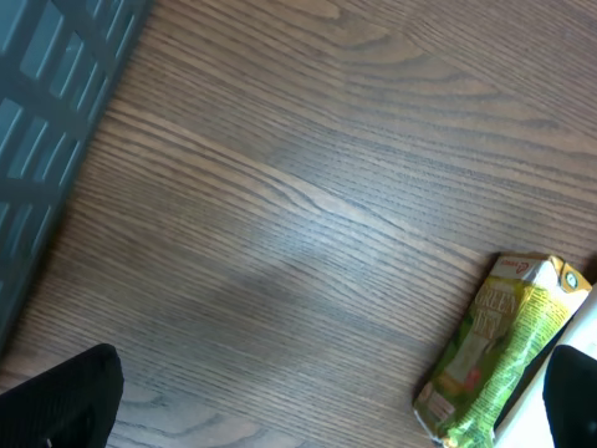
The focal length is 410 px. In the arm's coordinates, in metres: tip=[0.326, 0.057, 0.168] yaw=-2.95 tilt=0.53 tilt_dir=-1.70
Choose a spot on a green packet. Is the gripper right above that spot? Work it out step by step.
Green packet: pixel (532, 293)
Where the gripper would land: (276, 287)
Gap right in the image: about 0.151 m
Gap up in the image: about 0.000 m
Image right, in the arm's axes = (cos(yaw), sin(yaw)) = (cos(-2.95), sin(-2.95)) = (-0.982, -0.190)
Image up, in the arm's axes = (-sin(yaw), cos(yaw)) = (0.190, -0.982)
Move = gap right * image right + gap up * image up = 0.151 * (-0.982, -0.190) + 0.000 * (0.190, -0.982) = (-0.148, -0.029) m
New position = tip + move = (0.326, 0.057) + (-0.148, -0.029) = (0.178, 0.028) m
Length of the move = sqrt((-0.148)^2 + (-0.029)^2) = 0.151 m
Lined up (within 0.02 m)? 0.151 >= 0.02, so no
